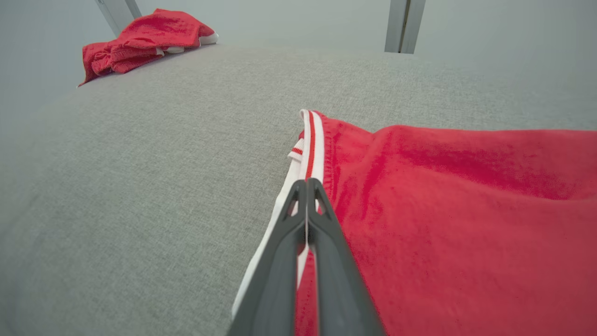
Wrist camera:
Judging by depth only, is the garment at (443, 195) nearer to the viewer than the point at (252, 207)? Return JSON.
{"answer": true}

